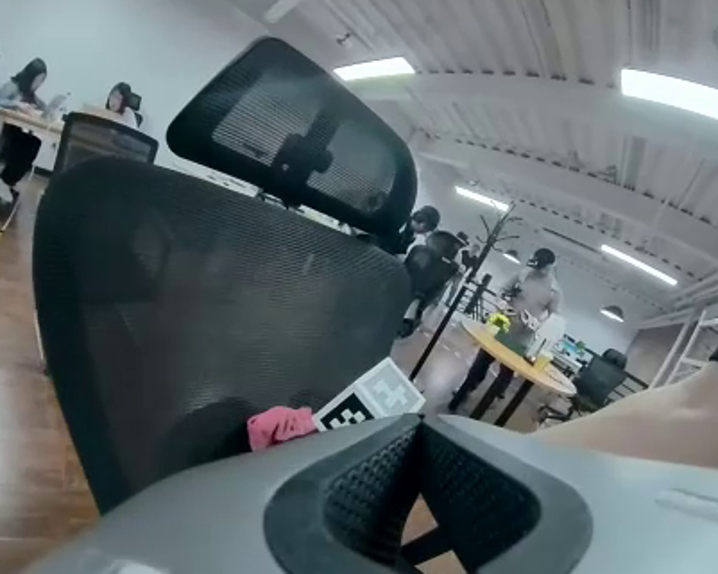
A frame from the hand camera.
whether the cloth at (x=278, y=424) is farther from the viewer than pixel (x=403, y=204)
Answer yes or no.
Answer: no
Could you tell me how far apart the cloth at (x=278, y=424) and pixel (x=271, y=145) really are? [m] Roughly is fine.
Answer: 0.4 metres
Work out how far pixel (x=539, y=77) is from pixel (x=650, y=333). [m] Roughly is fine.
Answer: 4.1 metres
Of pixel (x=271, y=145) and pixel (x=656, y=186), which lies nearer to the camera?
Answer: pixel (x=271, y=145)
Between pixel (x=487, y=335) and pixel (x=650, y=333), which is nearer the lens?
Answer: pixel (x=487, y=335)
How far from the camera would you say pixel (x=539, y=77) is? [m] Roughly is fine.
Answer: 1.7 metres
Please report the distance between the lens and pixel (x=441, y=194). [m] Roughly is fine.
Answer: 4.4 metres
